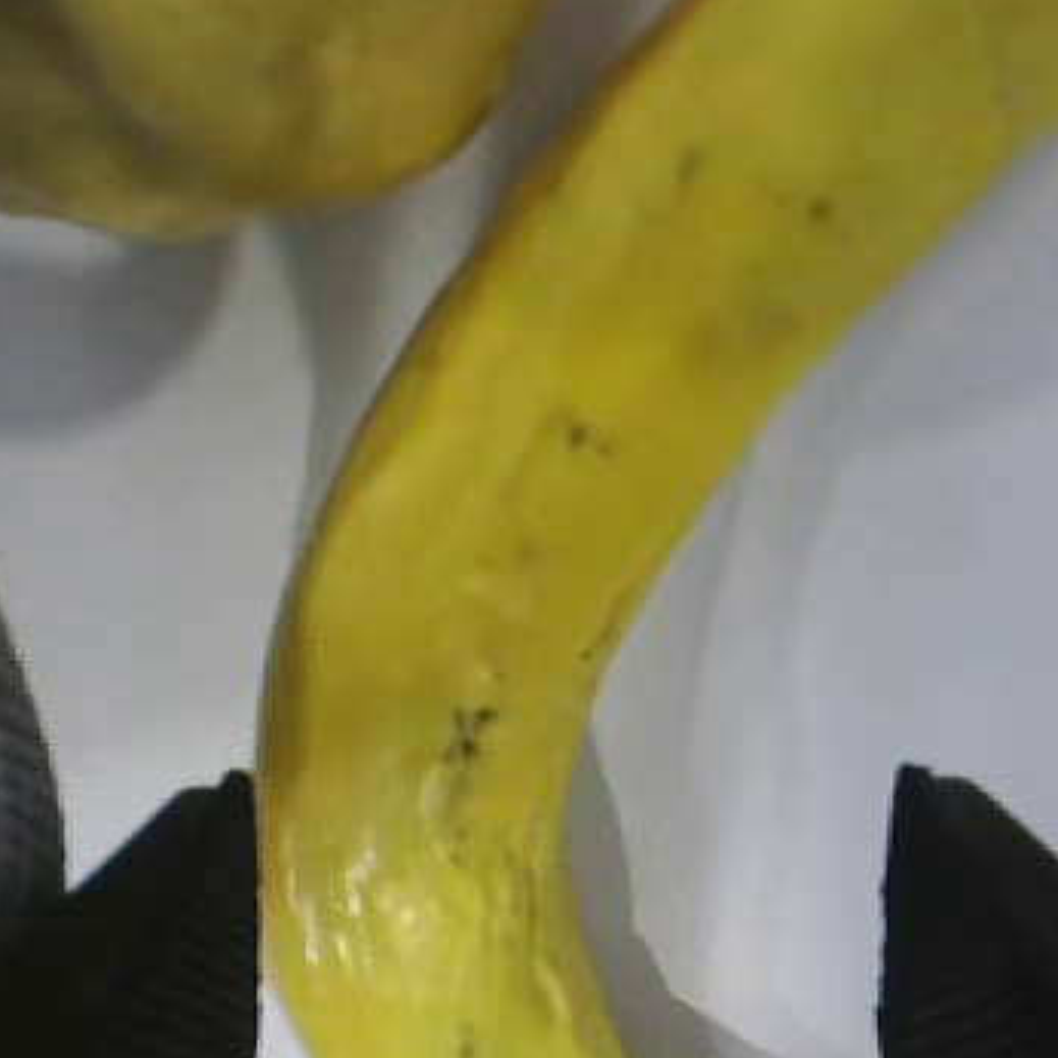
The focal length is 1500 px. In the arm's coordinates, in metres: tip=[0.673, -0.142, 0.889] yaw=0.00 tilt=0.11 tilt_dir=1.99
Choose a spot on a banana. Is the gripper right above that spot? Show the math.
Banana: at (515, 720)
Going straight down, the gripper lands at: (573, 712)
Offset right in the image: about -0.006 m
Offset up in the image: about -0.001 m
Image right, in the arm's axes = (cos(yaw), sin(yaw)) = (cos(0.00), sin(0.00)) = (1.000, 0.000)
Image up, in the arm's axes = (-sin(yaw), cos(yaw)) = (0.000, 1.000)
Move = offset right * image right + offset up * image up = -0.006 * (1.000, 0.000) + (-0.001) * (0.000, 1.000) = (-0.006, -0.001) m
Target = tip + move = (0.673, -0.142) + (-0.006, -0.001) = (0.667, -0.143) m
Length of the move = sqrt((-0.006)^2 + (-0.001)^2) = 0.006 m
Lined up (within 0.02 m)? 0.006 < 0.02, so yes
